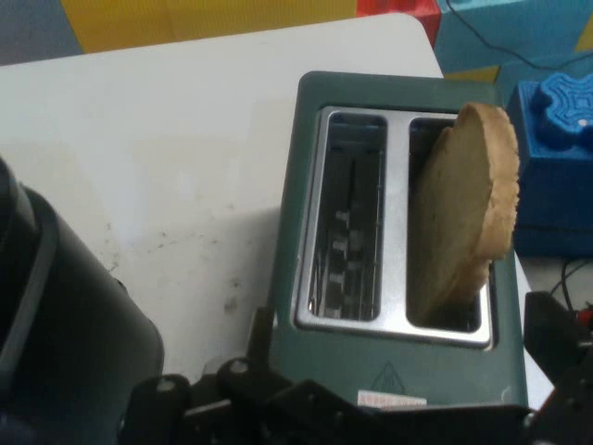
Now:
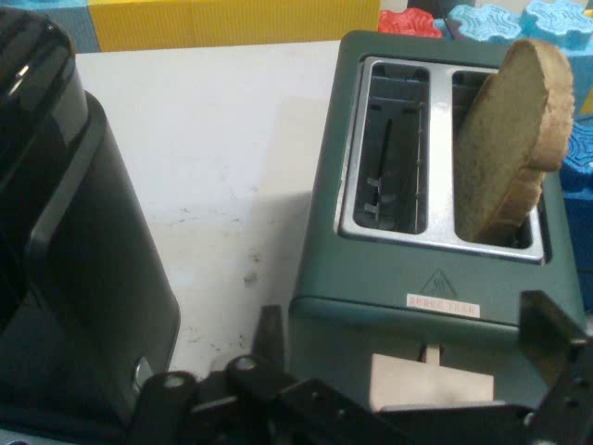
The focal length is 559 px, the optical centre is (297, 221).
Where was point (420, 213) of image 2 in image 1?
[375, 290]
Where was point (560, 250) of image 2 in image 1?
[507, 331]
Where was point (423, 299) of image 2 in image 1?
[374, 396]
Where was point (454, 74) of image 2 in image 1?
[411, 122]
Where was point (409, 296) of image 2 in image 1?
[360, 393]
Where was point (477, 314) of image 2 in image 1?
[425, 407]
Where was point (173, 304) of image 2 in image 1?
[155, 339]
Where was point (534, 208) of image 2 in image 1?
[483, 286]
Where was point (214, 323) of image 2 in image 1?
[197, 354]
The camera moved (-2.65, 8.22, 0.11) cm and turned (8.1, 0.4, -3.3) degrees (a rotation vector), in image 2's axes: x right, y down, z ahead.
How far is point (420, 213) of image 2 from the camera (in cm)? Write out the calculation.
Match in image 1: (375, 290)
Lens distortion: small
Without the rotation = (375, 290) rotated by (-8.1, -0.4, 3.3) degrees = (367, 377)
Shift in y = 377 - 213 = 164 px
Pixels from centre = 377 - 221 = 156 px
Depth = (focal length * move down - pixels from centre * move ahead) / shift = (559 * 8.22 - 156 * 0.11) / 164 = (4594.98 - 17.16) / 164 = 4577.82 / 164 = 27.9 cm
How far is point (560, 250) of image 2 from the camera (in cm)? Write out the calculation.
Match in image 1: (507, 331)
Lens distortion: small
Without the rotation = (507, 331) rotated by (-8.1, -0.4, 3.3) degrees = (502, 428)
Shift in y = 428 - 250 = 178 px
Pixels from centre = 428 - 221 = 207 px
Depth = (focal length * move down - pixels from centre * move ahead) / shift = (559 * 8.22 - 207 * 0.11) / 178 = (4594.98 - 22.77) / 178 = 4572.21 / 178 = 25.7 cm
